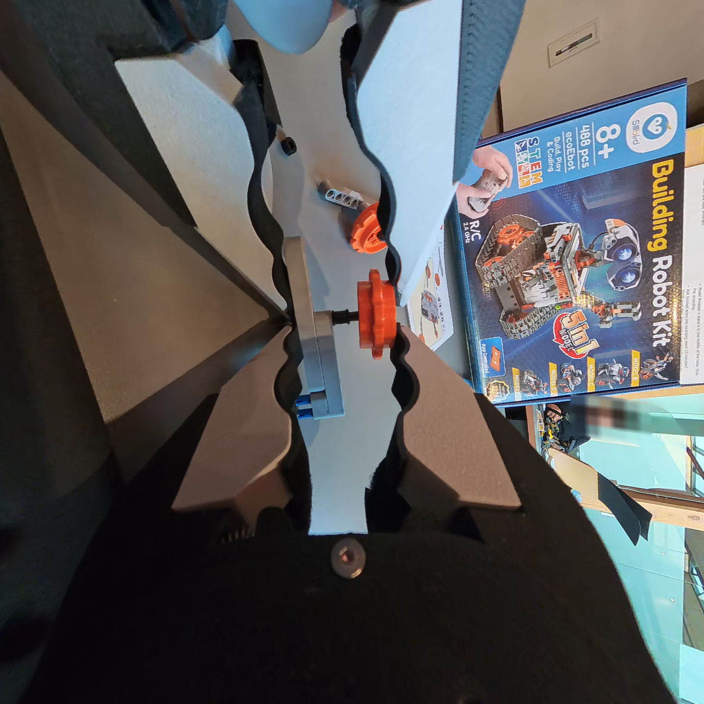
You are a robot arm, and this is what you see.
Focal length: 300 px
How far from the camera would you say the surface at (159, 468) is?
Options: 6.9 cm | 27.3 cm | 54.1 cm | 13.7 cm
6.9 cm
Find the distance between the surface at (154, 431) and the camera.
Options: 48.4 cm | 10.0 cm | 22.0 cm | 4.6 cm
10.0 cm
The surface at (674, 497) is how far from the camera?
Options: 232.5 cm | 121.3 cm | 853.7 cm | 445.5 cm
232.5 cm
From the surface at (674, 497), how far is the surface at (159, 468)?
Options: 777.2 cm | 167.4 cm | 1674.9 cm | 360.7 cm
360.7 cm
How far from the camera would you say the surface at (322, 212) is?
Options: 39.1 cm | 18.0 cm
18.0 cm
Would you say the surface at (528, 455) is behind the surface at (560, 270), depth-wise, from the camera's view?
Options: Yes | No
No
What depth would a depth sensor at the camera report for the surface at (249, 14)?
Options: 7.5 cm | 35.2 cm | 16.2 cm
7.5 cm
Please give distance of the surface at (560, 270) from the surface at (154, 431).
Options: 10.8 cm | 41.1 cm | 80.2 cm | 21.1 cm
41.1 cm
